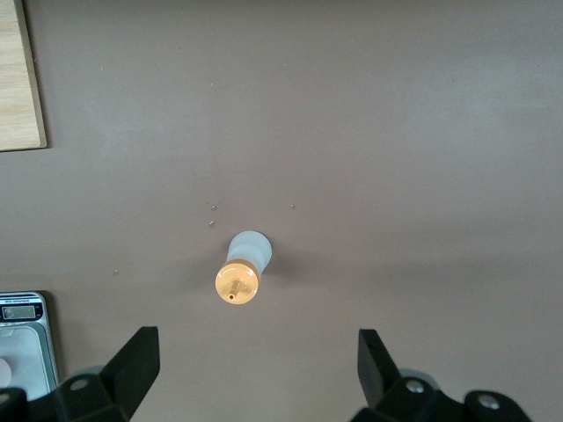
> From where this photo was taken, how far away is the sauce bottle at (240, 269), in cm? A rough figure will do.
41 cm
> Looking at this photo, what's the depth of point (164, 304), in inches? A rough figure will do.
23 in
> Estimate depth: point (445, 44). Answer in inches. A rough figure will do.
21 in
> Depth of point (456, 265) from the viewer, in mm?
571 mm
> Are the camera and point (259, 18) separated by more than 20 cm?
yes
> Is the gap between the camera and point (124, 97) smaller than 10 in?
no
